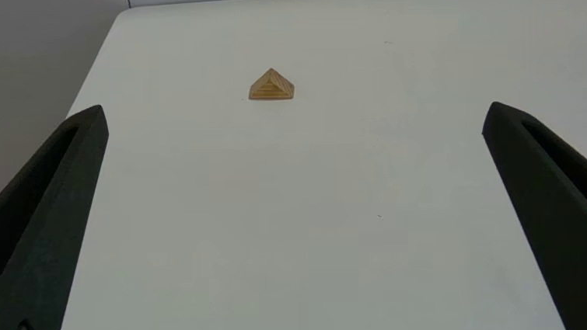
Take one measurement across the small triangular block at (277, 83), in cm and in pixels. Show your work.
True size: about 4.4 cm
Edges: (252, 84), (292, 83)
Size in the image = sqrt((292 - 252)^2 + (84 - 83)^2) = 40 px
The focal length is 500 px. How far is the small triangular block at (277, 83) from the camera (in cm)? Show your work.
Depth = focal length * true size / size in the image = 500 * 4.4 / 40 = 55.0 cm
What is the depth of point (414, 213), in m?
0.409
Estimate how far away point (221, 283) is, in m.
0.371
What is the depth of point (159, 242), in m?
0.404
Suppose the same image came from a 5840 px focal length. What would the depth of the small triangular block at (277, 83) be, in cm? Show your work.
Depth = focal length * true size / size in the image = 5840 * 4.4 / 40 = 642.4 cm
